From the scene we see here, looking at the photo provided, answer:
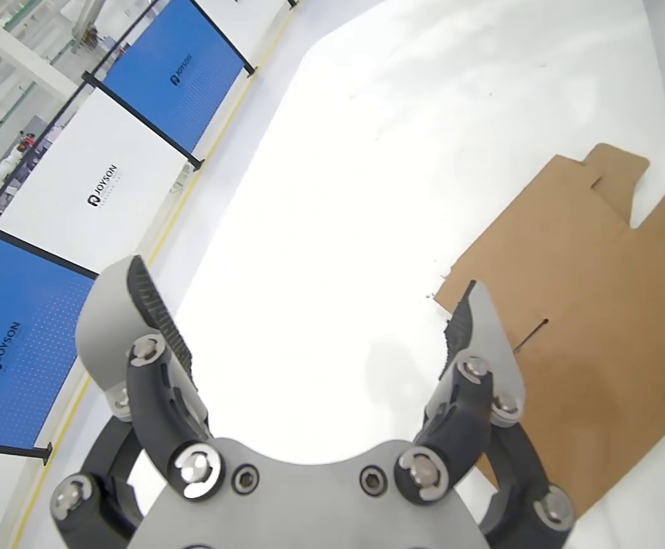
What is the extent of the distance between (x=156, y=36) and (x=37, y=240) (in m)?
2.149

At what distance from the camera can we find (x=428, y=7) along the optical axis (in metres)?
0.492

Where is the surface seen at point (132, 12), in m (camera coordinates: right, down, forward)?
(-3.349, -4.416, 4.466)

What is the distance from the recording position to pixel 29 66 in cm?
199.0

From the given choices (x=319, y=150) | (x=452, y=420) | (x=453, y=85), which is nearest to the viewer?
(x=452, y=420)

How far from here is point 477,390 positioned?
3.27 inches

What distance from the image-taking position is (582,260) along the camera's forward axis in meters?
0.207

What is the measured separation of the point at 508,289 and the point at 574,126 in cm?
16.7

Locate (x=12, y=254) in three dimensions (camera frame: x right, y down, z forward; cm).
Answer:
(-218.8, -13.5, 178.7)

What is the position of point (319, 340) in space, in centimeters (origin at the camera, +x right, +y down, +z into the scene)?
(-1.3, 6.9, 31.5)

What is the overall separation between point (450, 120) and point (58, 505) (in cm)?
42.2

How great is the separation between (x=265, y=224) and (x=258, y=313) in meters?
0.159

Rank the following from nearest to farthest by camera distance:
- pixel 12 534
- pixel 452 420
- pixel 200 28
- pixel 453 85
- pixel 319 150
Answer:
1. pixel 452 420
2. pixel 453 85
3. pixel 319 150
4. pixel 12 534
5. pixel 200 28

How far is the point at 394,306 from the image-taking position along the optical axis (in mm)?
284

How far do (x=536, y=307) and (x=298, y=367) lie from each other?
21.5 centimetres

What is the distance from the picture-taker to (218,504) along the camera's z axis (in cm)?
5.4

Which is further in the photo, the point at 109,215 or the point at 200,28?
the point at 200,28

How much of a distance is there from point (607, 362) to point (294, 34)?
4011mm

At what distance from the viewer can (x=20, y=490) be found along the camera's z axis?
6.118 feet

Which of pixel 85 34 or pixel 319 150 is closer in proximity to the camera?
pixel 319 150

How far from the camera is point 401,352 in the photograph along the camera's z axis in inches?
10.26

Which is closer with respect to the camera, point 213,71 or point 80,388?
point 80,388

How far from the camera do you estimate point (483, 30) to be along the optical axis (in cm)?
38.8
